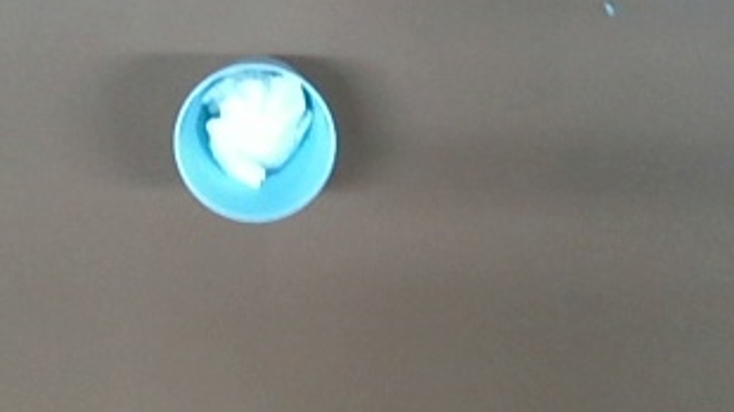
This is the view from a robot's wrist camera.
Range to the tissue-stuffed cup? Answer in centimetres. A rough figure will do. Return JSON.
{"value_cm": 49}
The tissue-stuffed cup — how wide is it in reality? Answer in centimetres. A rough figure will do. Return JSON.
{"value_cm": 8}
